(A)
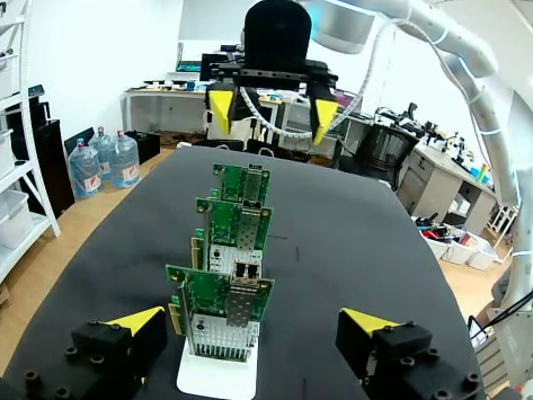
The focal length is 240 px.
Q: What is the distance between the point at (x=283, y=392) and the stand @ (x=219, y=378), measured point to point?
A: 0.070 m.
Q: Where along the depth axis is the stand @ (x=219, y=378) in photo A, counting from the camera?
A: 0.186 m.
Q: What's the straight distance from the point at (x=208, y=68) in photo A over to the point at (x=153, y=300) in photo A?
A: 2.772 m.
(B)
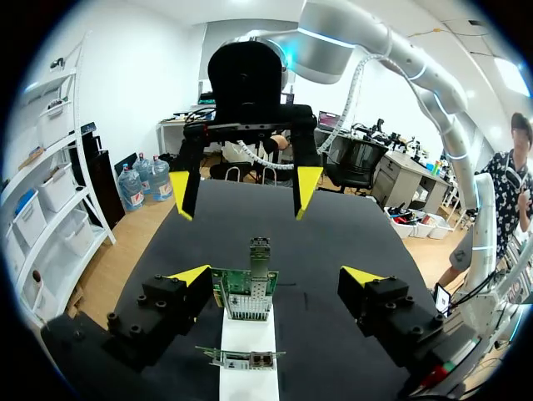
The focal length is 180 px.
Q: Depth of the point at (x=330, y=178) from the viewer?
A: 1.706 m.
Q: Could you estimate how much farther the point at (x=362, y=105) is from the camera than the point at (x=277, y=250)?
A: 1.990 m.
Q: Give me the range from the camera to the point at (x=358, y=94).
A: 2.245 m.
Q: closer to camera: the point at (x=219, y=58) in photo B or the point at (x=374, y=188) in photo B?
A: The point at (x=219, y=58) in photo B.
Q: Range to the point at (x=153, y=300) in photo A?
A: 0.254 m.
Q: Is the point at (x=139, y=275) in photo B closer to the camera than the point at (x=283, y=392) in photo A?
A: No.
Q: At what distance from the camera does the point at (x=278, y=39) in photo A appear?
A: 0.207 m.
